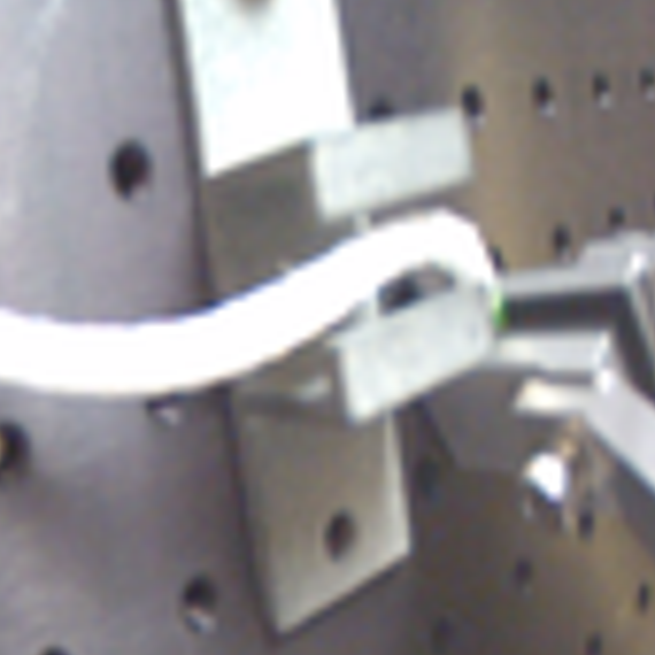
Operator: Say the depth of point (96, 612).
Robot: Approx. 4.3 in.
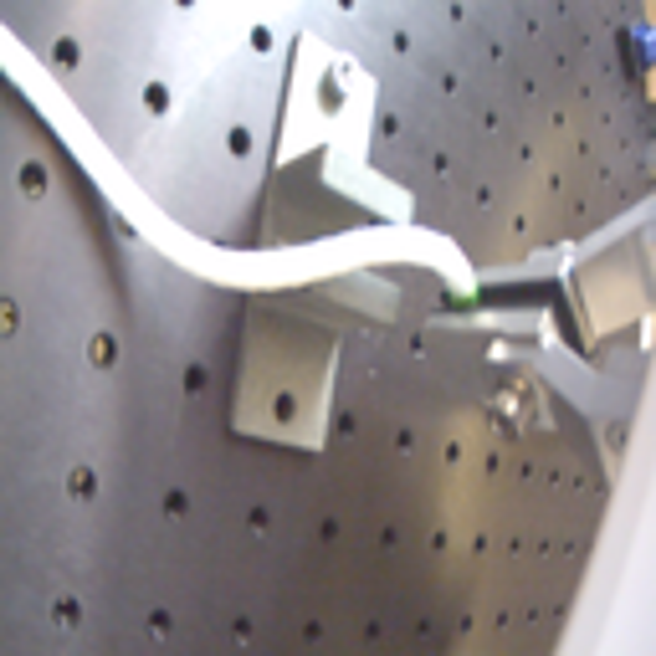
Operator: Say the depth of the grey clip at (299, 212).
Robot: Approx. 5.8 in.
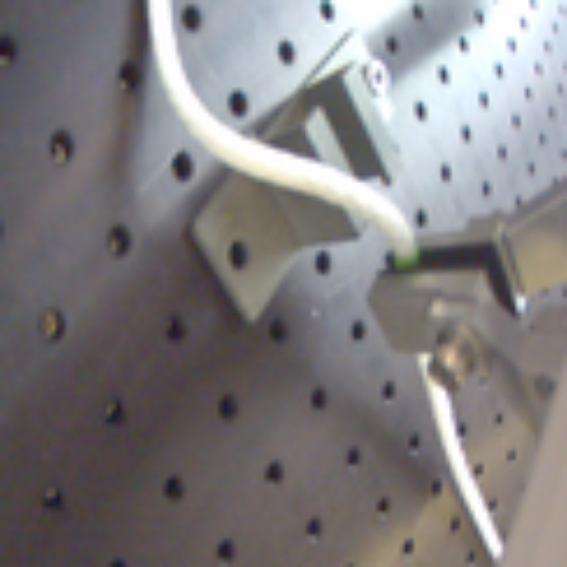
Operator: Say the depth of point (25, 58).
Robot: Approx. 4.4 in.
